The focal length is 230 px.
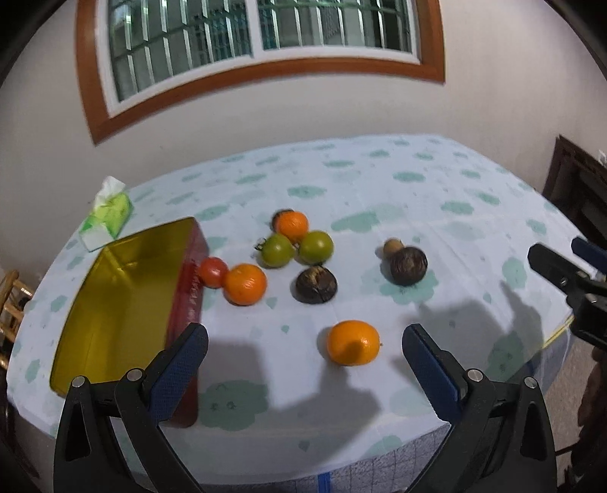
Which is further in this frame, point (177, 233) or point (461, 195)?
point (461, 195)

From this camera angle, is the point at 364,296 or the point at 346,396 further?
the point at 364,296

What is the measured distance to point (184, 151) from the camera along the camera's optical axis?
2.454 feet

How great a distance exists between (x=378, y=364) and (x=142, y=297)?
0.908 feet

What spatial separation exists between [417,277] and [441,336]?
0.209 ft

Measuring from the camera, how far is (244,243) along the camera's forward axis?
0.980ft

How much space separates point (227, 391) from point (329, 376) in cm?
8.5

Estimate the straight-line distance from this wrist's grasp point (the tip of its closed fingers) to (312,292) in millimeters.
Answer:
78

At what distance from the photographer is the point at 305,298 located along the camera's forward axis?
21.2 centimetres

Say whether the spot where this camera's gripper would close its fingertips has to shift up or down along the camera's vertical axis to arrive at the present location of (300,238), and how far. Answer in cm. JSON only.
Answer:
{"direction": "up", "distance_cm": 5.6}

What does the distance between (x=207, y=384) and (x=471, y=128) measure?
4.409 feet

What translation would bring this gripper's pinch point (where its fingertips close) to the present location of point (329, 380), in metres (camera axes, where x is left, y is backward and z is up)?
(-0.019, -0.032, -0.061)

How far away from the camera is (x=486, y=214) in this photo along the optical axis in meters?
0.299

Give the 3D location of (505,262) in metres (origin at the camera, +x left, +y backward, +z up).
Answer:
(-0.261, -0.221, -0.008)

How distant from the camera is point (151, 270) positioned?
277mm

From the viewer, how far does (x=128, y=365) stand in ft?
0.566

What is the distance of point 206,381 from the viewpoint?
16.7cm

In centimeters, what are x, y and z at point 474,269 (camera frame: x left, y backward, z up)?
(-20.1, -22.3, -1.5)

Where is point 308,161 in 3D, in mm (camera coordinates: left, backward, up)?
(-8, -497, 215)

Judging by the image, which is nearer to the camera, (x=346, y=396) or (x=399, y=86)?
(x=346, y=396)

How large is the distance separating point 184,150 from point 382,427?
96.5 cm

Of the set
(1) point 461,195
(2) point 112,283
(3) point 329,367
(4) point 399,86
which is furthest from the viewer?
(4) point 399,86

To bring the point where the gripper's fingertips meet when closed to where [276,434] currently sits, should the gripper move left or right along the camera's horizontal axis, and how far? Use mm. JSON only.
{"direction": "left", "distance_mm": 20}

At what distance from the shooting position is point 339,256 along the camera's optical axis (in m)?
0.264

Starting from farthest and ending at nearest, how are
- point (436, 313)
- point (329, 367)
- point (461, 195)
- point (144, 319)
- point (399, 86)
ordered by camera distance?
point (399, 86), point (461, 195), point (144, 319), point (436, 313), point (329, 367)

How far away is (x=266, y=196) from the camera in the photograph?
0.389 meters

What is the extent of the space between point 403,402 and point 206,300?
21.3cm
